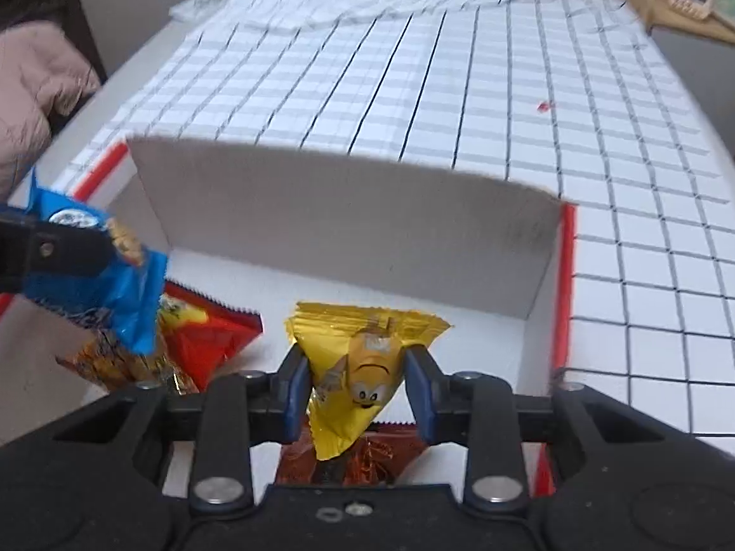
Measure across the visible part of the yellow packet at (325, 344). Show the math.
Actual size ≈ 3.9 cm
Edges: (290, 316), (390, 397)
Size in the image = √((390 − 290)² + (397 − 316)²) = 129 px
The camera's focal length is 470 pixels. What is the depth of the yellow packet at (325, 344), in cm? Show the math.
Distance = focal length × actual size ÷ size in the image = 470 × 3.9 ÷ 129 = 14.2 cm
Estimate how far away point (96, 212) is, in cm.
17.5
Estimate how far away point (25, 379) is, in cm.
22.0
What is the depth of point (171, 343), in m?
0.24
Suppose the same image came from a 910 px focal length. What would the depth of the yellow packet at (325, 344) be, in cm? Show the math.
Distance = focal length × actual size ÷ size in the image = 910 × 3.9 ÷ 129 = 27.5 cm
